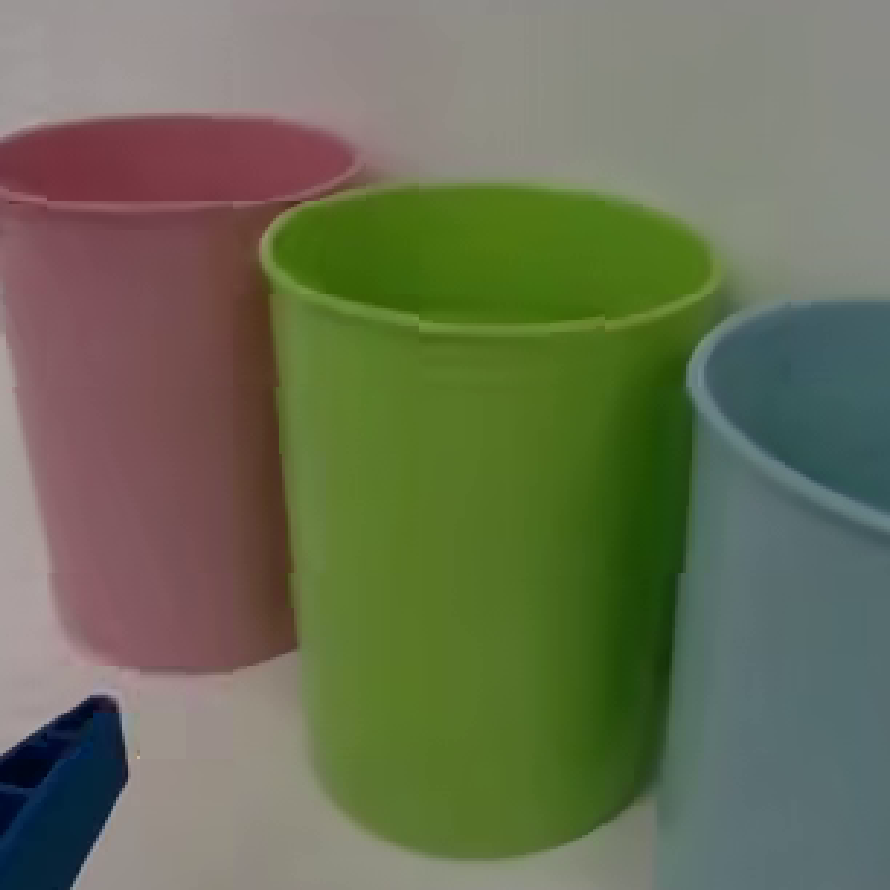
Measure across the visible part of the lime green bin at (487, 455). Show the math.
Physical span ≈ 26.1 cm
Edges: (491, 187), (491, 853)
Span in the image = 853 - 187 = 666 px
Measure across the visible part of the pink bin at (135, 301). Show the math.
Physical span ≈ 25.6 cm
Edges: (165, 117), (165, 667)
Span in the image = 667 - 117 = 550 px
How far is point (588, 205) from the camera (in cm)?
46.5
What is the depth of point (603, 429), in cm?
35.6
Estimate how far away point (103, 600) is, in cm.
50.5
